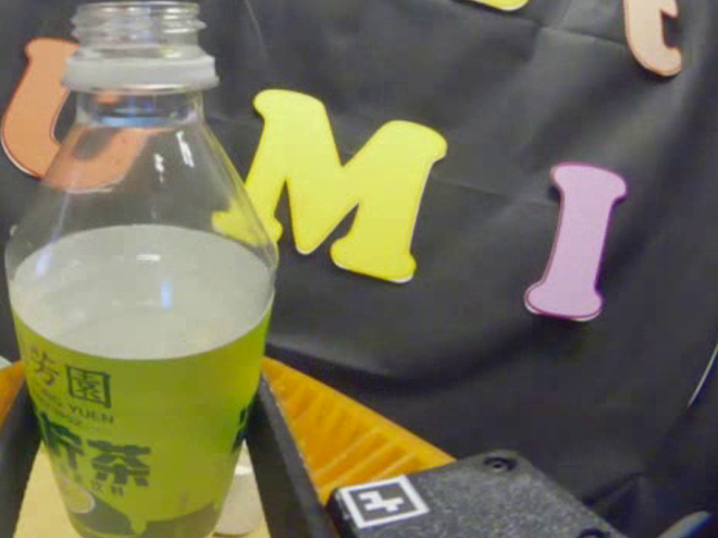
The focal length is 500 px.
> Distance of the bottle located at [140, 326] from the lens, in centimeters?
Close to 9.1 centimetres.
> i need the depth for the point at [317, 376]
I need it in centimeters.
Approximately 76.5 centimetres.
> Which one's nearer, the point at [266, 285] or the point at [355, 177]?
The point at [266, 285], by the look of it.
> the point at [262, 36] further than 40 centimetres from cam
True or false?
True.
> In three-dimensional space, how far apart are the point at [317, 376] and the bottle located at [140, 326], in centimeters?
Close to 69.6 centimetres.
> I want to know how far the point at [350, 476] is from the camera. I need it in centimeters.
10.3 centimetres, roughly.
